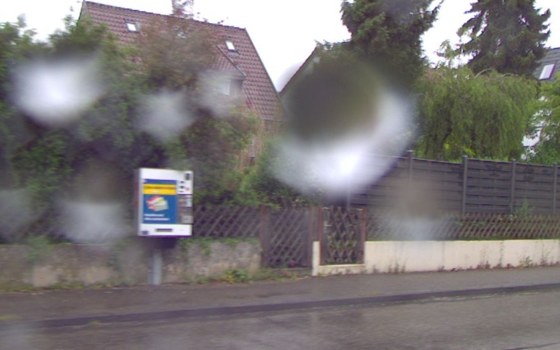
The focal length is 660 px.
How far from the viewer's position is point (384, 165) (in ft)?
49.5

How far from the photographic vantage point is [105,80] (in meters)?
10.3

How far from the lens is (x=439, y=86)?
71.1ft

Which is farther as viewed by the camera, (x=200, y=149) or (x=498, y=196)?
(x=498, y=196)

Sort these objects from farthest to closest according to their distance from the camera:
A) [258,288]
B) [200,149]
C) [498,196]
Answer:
[498,196]
[200,149]
[258,288]

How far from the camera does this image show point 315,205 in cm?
1275

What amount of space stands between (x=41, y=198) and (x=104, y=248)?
1.36m

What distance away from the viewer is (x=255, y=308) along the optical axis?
30.4ft

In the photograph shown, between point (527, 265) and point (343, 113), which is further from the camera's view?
point (343, 113)

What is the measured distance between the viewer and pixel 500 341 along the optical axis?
777 centimetres

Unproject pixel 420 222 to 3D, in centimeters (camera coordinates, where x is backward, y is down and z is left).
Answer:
(-1524, 104, -310)

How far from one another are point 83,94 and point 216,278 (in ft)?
12.1

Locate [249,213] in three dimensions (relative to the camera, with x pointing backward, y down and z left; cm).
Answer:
(-1176, 66, 56)

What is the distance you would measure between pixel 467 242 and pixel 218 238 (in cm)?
661

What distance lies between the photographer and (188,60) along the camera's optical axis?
35.2 feet

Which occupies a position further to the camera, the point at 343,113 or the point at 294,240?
the point at 343,113

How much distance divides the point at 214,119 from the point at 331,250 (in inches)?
133

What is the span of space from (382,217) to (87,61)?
22.6 feet

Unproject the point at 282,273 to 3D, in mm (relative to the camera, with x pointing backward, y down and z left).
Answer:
(-12014, 1730, -20)

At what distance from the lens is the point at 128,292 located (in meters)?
10.0

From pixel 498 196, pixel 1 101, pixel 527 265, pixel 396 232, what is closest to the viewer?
pixel 1 101

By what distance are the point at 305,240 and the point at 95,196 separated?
406 centimetres

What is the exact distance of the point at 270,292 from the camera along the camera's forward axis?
999 cm
